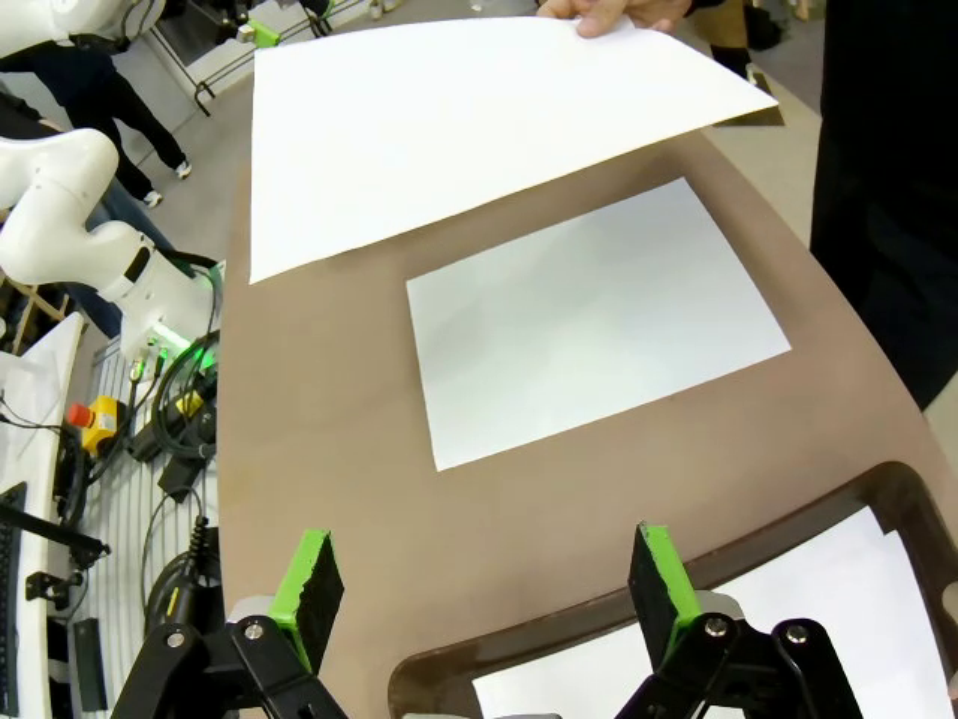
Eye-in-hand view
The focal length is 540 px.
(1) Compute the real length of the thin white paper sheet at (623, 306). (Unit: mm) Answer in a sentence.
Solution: It comes to about 296 mm.
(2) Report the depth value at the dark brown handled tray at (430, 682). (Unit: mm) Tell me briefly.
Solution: Somewhere near 333 mm.
